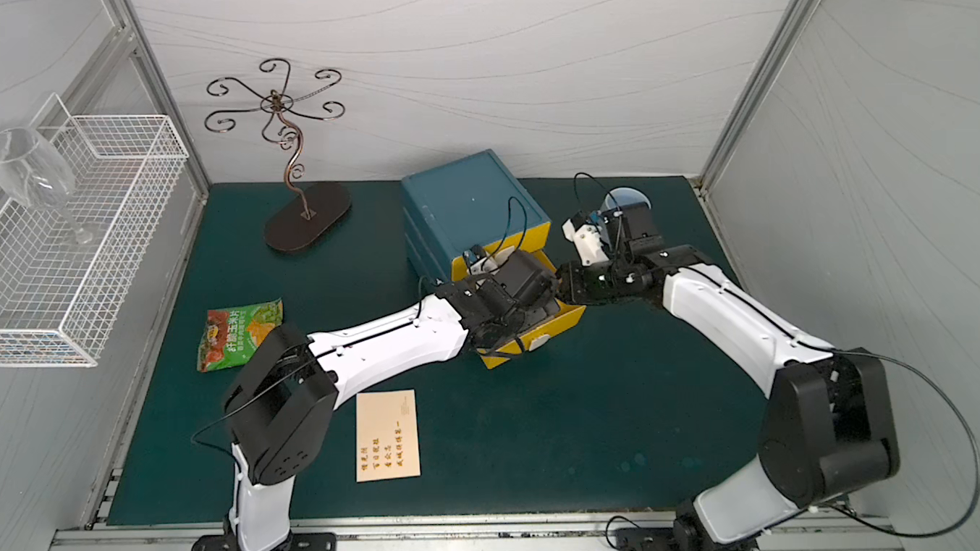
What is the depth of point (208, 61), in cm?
99.7
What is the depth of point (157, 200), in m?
0.745
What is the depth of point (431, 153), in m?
1.176
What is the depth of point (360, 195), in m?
1.171
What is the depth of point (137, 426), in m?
0.884
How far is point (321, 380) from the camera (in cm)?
47.0
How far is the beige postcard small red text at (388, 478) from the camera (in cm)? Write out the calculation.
Edge pixels: (357, 482), (419, 474)
Real size ≈ 9.8 cm
Size in the image = √((419 - 357)² + (482 - 474)²) = 63 px
Focal length ≈ 530 px
Depth = focal length × real size / size in the image = 530 × 9.8 / 63 = 82.4 cm
